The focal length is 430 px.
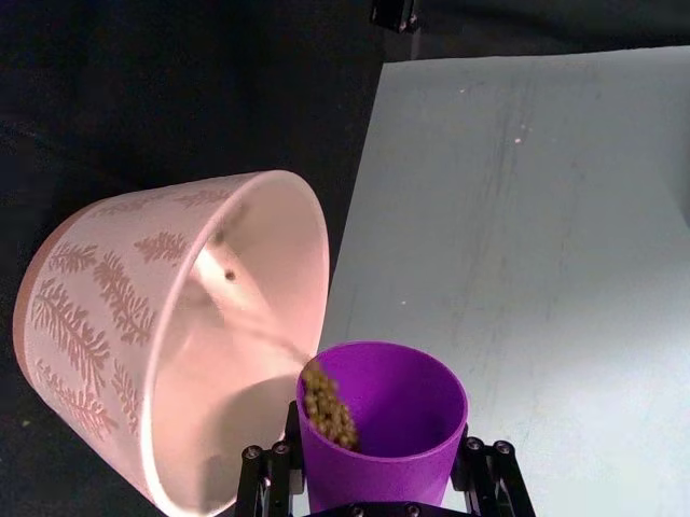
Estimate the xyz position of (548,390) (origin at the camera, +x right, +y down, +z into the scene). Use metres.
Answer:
(0.323, 0.208, 0.667)

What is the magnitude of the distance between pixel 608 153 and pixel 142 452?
2.632ft

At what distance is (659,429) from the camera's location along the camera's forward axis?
0.622 m

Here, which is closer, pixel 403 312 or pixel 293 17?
pixel 293 17

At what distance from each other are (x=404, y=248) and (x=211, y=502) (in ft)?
2.077

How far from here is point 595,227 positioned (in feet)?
2.262

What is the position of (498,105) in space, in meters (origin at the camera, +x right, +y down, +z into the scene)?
(0.279, -0.279, 0.763)

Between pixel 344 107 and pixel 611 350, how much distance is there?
1.839 ft

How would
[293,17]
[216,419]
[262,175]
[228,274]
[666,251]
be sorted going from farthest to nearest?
[666,251] > [293,17] > [228,274] > [216,419] > [262,175]

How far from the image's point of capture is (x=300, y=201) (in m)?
0.194

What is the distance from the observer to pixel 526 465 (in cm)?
65.8

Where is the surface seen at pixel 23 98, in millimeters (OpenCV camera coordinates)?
(-111, -55, 145)

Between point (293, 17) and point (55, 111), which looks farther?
point (293, 17)

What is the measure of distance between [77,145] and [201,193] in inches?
2.62

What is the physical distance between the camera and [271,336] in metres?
0.235

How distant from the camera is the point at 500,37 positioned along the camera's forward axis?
0.678 meters

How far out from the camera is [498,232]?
72.6 cm

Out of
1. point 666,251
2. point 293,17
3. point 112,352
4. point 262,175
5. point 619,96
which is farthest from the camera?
point 619,96

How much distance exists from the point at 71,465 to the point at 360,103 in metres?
0.402

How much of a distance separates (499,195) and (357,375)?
65.5cm

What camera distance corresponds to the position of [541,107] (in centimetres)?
74.3

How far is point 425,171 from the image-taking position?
77.7cm

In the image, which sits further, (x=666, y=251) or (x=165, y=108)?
(x=666, y=251)
